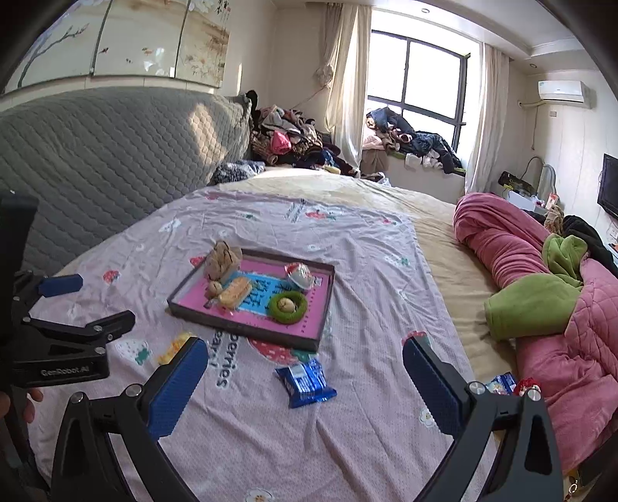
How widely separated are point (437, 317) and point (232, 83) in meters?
2.249

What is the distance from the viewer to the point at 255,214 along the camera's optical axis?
2.673ft

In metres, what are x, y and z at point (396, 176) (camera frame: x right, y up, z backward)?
(1.075, 1.131, -2.561)

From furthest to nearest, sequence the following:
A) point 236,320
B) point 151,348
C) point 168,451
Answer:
point 236,320, point 151,348, point 168,451

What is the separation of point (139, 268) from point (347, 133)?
2.403 metres

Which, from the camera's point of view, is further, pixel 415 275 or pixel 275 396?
pixel 415 275

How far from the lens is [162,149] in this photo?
83.4 cm

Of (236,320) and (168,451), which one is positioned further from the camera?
(236,320)

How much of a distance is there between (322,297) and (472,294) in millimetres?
445

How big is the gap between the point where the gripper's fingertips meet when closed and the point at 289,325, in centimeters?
30.7

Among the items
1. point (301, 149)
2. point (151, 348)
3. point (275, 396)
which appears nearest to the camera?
point (275, 396)

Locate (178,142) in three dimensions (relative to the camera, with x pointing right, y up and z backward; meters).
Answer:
(-0.638, 0.636, -0.929)

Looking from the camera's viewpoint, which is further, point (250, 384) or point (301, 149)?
point (301, 149)

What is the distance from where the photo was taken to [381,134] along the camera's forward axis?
2389mm

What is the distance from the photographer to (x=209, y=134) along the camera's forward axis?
1159 millimetres

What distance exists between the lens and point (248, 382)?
1.033 ft

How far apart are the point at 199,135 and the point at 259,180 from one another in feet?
1.515

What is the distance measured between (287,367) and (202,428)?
15.3 cm

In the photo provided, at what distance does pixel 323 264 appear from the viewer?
0.558m

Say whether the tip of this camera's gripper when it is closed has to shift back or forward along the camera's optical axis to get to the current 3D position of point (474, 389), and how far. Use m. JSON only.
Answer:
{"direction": "back", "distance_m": 0.068}

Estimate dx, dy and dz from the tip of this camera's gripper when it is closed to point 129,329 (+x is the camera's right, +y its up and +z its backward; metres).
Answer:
(-0.146, -0.012, -0.021)

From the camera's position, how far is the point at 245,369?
33.6 centimetres

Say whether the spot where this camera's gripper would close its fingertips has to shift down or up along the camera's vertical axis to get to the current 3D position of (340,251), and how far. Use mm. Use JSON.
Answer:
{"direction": "up", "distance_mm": 88}

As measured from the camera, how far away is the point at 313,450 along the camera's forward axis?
234mm

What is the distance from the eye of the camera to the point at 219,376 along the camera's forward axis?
319 millimetres

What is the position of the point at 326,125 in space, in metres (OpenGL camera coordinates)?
(0.221, 1.591, -2.262)

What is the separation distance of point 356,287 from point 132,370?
1.593ft
